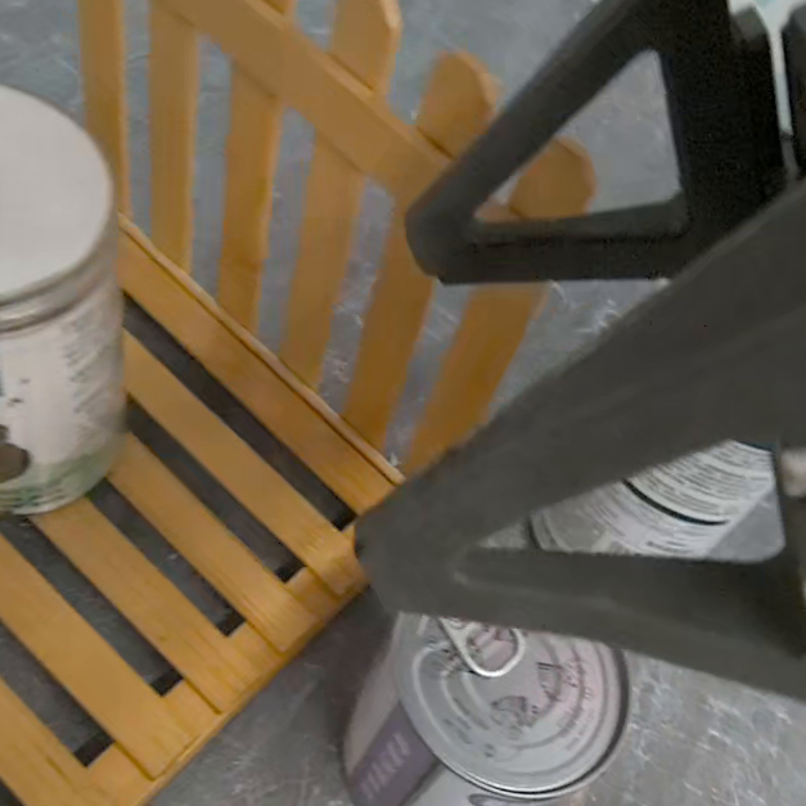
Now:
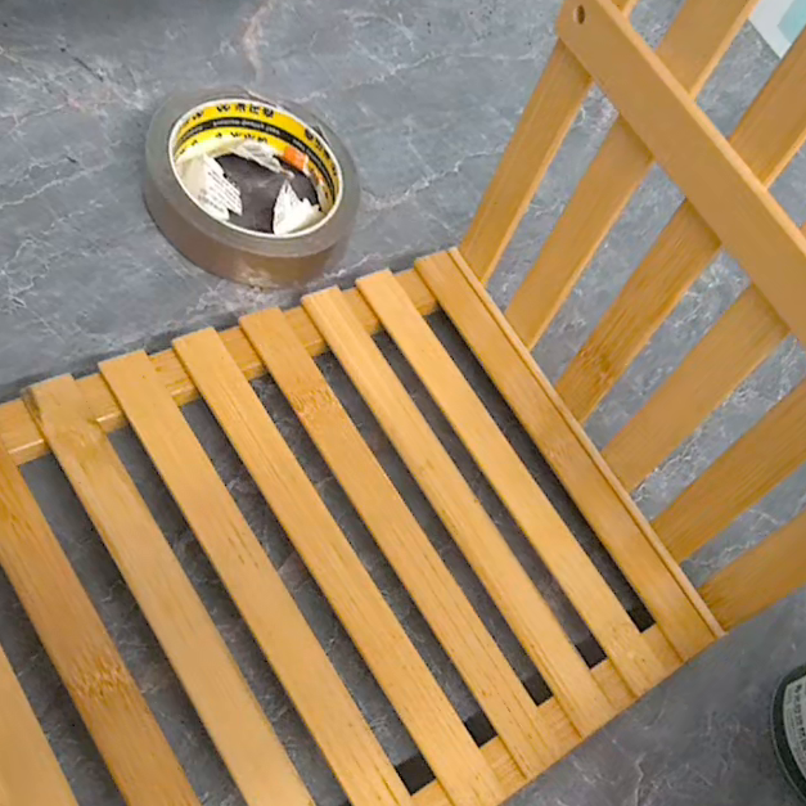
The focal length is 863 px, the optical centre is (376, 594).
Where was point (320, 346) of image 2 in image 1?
out of view
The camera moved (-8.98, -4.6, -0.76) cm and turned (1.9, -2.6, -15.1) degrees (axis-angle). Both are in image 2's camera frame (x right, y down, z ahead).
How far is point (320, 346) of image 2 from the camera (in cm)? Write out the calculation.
Match in image 1: out of view, so can't triangulate
Estimated depth ≈ 37.7 cm
